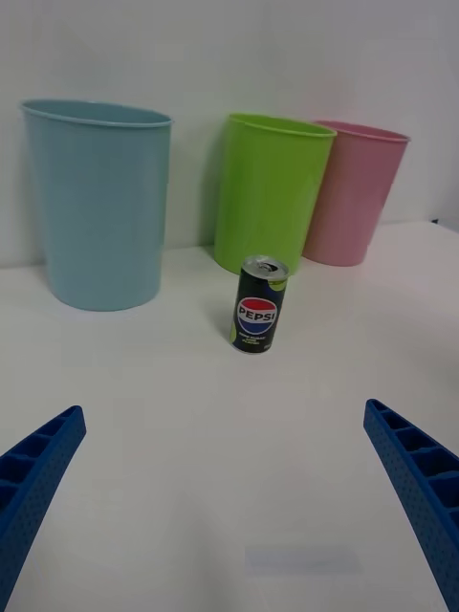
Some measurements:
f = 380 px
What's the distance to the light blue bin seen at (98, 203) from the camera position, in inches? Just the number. 15.9
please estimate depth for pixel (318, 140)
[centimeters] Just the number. 50.1
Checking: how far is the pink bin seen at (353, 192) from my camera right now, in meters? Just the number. 0.618
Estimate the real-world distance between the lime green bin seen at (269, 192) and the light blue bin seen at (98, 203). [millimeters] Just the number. 240
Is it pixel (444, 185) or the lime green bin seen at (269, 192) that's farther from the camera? pixel (444, 185)
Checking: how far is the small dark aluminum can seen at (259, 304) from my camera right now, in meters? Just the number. 0.404
